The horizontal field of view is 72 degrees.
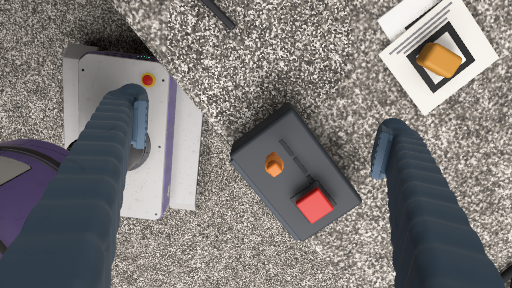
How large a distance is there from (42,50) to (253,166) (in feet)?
3.794

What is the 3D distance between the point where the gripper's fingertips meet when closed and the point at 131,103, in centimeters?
10.7

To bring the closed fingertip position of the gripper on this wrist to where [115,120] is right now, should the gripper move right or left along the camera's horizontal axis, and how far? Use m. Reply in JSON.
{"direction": "left", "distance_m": 0.087}

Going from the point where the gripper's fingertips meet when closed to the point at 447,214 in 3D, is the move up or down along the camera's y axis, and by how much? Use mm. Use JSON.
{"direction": "down", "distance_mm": 41}

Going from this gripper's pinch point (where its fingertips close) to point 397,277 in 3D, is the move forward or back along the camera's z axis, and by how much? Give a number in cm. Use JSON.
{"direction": "back", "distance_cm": 17.2}

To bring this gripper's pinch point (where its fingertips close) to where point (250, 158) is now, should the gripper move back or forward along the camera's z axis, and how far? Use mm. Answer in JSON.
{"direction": "forward", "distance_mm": 305}

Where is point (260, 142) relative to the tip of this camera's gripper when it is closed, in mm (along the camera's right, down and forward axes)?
(3, 12, 297)

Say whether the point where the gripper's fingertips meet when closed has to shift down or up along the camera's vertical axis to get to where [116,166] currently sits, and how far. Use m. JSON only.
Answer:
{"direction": "down", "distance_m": 0.023}

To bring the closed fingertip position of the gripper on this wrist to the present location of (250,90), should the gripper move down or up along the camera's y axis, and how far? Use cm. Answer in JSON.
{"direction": "up", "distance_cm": 8.6}

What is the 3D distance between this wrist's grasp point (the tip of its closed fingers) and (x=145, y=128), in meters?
0.096

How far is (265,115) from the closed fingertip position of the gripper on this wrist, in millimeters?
368

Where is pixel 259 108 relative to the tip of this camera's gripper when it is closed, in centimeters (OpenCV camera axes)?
(0.2, -5.3, 36.2)

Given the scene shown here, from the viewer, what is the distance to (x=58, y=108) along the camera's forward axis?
1.398m

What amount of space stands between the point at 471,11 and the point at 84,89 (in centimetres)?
107.3

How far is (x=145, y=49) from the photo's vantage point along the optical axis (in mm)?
1333

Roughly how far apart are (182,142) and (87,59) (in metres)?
0.415

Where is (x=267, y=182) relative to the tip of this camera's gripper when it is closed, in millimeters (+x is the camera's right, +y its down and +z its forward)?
(15, 82, 317)

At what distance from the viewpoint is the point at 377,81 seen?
64.9cm

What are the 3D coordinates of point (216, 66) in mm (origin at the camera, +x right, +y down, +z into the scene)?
(-72, -142, 643)

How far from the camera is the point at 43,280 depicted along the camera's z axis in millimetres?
75
